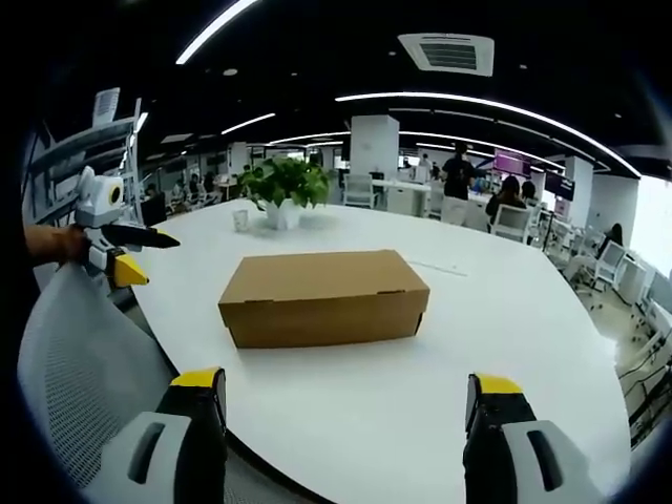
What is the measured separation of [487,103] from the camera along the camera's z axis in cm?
255.3

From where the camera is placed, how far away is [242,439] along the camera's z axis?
0.569 ft

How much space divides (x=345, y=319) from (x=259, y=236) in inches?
24.48

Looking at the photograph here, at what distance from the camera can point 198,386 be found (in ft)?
0.244

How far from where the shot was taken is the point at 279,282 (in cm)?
31.2

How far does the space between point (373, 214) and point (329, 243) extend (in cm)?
49.9

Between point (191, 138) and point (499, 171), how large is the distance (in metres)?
7.252

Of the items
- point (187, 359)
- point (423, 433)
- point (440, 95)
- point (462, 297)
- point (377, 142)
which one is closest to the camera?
point (423, 433)

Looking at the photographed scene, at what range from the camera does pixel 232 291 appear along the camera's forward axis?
11.33 inches

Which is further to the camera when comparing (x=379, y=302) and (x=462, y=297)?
(x=462, y=297)

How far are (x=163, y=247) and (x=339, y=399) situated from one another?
340 millimetres

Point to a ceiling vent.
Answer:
(448, 50)

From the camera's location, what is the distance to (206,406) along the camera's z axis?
0.208ft

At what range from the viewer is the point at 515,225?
2.008 metres

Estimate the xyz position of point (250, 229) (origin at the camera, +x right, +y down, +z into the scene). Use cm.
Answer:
(-41.2, -17.5, 88.8)

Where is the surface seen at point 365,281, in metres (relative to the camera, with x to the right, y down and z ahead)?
(0.029, 0.017, 0.320)

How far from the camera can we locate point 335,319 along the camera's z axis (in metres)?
0.300

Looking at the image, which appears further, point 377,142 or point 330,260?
point 377,142
